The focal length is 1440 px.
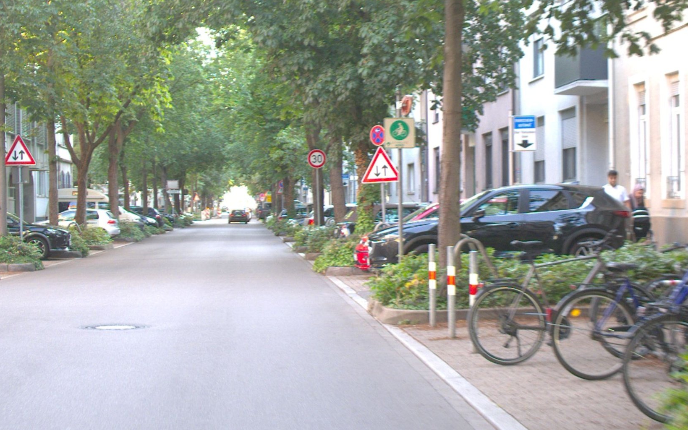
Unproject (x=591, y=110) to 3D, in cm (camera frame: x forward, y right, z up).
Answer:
(3546, 609, 256)

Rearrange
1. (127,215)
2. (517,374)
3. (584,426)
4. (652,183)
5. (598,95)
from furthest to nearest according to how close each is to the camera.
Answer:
(127,215) → (598,95) → (652,183) → (517,374) → (584,426)

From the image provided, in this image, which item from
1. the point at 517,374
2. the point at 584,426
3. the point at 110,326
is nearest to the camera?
the point at 584,426

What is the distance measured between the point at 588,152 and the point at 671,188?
6.66 metres

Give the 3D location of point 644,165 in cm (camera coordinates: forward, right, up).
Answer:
(3112, 647, 107)

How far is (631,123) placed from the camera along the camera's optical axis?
32.2 m

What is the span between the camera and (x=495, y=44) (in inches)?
1331

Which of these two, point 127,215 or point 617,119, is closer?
point 617,119

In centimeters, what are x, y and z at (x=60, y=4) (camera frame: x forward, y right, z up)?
(3161, -624, 462)

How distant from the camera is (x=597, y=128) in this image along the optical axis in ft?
116

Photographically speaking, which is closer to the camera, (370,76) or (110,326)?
(110,326)

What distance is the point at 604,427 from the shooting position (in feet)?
30.8

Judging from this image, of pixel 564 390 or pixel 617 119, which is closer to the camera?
pixel 564 390

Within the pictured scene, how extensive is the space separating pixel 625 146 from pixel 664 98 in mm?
3173

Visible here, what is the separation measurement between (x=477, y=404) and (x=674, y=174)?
19172 millimetres

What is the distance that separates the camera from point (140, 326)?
16673 millimetres

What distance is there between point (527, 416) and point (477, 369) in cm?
265

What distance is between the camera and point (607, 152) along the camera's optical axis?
116 feet

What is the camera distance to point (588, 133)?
117 feet

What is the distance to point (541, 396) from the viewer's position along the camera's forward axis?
35.8 ft

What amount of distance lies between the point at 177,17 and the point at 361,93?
4.47 metres

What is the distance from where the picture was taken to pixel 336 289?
24.1 metres

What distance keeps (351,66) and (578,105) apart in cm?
867
